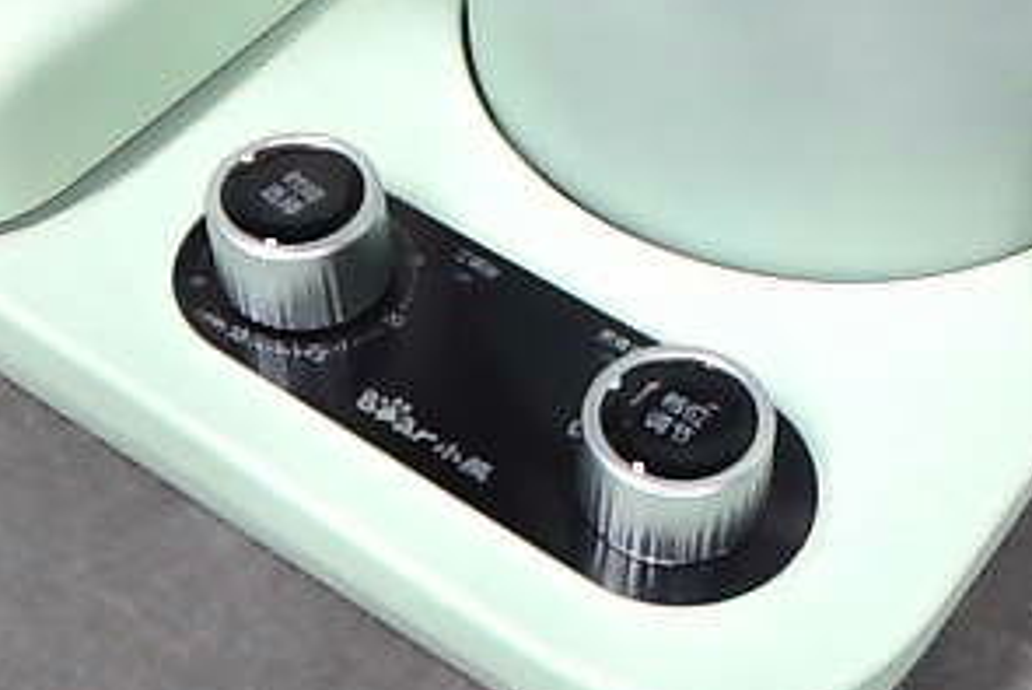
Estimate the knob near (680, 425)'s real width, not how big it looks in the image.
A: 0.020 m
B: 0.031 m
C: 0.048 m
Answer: B
